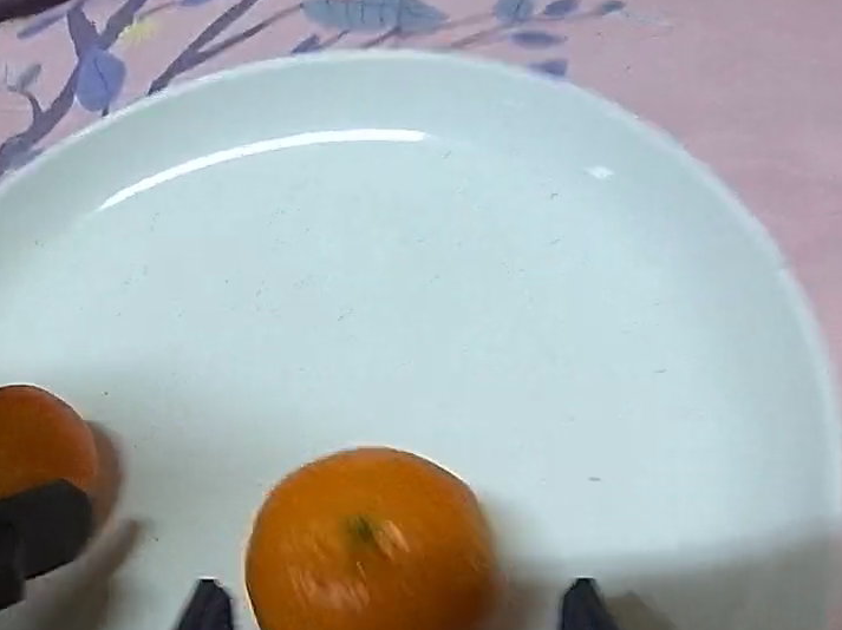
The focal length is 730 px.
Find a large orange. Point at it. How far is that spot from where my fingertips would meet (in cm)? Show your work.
Where the fingertips would meet: at (405, 612), depth ≈ 12.9 cm
Large orange: at (371, 579), depth ≈ 11.2 cm
Forward = object depth - fingertip depth = 11.2 - 12.9 = -1.7 cm
Right of the fingertips ≈ -0.6 cm
Down from the fingertips ≈ -1.0 cm
Distance = √(forward² + right² + down²) = √((-1.7)² + (-0.6)² + (-1.0)²) = 2.1 cm
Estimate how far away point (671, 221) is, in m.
0.164
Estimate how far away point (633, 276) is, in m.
0.168
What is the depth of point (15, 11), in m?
0.358
